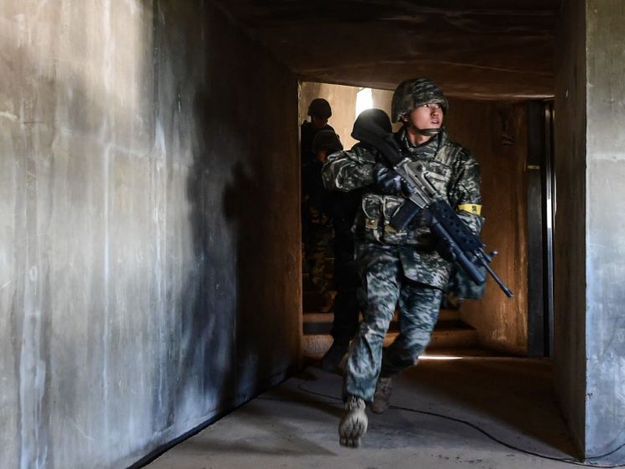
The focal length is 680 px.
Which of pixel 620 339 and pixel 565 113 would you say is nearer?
pixel 620 339

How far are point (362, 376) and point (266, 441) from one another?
0.61 meters

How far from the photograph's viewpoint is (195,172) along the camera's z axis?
3.67 m

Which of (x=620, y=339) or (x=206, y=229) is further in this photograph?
(x=206, y=229)

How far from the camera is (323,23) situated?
452 centimetres

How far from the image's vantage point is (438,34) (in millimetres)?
4770

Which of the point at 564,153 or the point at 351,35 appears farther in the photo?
the point at 351,35

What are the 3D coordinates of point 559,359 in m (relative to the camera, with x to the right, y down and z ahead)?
(1.49, 0.75, 4.11)

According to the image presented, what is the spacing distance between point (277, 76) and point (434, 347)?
3848mm

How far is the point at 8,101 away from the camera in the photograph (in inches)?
85.2

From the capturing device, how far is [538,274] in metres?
6.79

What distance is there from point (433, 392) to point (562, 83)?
6.99 feet

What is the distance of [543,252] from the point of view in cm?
675

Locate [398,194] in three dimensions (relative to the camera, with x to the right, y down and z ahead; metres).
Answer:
(0.46, -0.21, 3.64)

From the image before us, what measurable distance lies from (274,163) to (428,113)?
1.65 m

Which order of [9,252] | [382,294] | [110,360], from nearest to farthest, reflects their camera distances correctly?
[9,252] → [110,360] → [382,294]

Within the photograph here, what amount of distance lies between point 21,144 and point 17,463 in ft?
3.42

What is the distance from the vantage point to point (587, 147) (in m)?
3.00

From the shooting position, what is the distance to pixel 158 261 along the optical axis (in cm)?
323

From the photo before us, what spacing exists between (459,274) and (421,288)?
0.87 ft

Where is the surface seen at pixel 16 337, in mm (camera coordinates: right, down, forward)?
(-962, 334, 2206)

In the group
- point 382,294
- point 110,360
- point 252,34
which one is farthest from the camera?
point 252,34

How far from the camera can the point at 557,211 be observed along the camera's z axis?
402 centimetres
